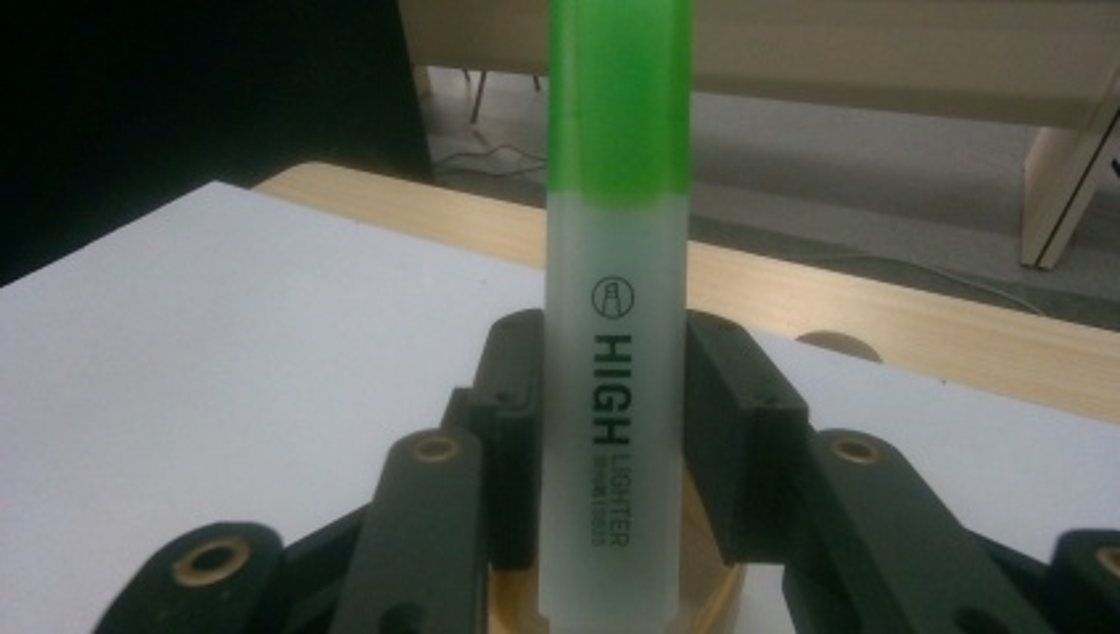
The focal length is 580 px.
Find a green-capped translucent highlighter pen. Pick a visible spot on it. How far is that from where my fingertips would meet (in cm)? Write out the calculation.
Where the fingertips would meet: pixel (604, 350), depth ≈ 11.2 cm
Green-capped translucent highlighter pen: pixel (619, 75), depth ≈ 8.6 cm
Ahead = object depth - fingertip depth = 8.6 - 11.2 = -2.6 cm
Right of the fingertips ≈ 0.0 cm
Down from the fingertips ≈ -4.3 cm
Straight-line distance = √(ahead² + right² + down²) = √((-2.6)² + 0.0² + (-4.3)²) = 5.0 cm
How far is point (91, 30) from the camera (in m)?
0.785
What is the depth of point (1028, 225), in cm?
137.3
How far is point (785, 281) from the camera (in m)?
0.381
